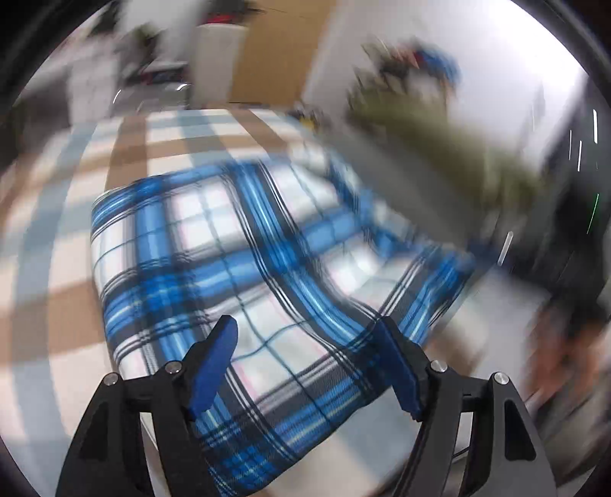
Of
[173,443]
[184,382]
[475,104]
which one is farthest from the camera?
[475,104]

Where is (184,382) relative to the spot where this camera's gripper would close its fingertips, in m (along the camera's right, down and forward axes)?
(-0.041, 0.006, -0.065)

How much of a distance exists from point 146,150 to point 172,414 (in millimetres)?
374

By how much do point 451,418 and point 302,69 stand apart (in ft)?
8.052

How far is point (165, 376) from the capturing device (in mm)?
63

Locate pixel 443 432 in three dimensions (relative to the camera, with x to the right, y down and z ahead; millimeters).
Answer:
(37, 46, 43)

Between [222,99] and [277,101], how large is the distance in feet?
2.637

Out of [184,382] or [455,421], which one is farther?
[184,382]

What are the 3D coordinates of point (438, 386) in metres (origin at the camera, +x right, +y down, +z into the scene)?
(0.044, 0.041, 0.061)

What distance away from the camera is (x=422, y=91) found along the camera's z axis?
0.948m

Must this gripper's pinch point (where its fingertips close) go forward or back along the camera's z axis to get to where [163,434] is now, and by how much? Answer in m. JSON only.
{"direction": "back", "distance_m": 0.090}

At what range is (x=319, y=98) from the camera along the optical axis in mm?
1881

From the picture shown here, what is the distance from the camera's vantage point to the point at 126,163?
0.244m

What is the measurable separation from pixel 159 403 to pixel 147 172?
29.8 centimetres

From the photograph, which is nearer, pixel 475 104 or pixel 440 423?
pixel 440 423

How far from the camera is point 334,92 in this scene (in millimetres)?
1745

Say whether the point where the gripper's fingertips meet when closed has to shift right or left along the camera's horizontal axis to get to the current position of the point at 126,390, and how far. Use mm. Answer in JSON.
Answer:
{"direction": "left", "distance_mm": 63}

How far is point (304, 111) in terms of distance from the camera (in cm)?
169.6

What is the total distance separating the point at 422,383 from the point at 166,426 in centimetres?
8.1

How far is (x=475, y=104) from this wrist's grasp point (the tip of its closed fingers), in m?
1.635

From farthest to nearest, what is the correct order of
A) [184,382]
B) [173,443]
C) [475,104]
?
[475,104] > [184,382] > [173,443]

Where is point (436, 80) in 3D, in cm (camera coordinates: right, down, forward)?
(73.3, -100.8, 88.2)

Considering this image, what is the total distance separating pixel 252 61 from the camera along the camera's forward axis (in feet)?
4.592

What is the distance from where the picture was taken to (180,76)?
851 millimetres

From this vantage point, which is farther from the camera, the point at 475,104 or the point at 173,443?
the point at 475,104

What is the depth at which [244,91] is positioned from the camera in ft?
5.293

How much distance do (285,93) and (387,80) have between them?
1.131 m
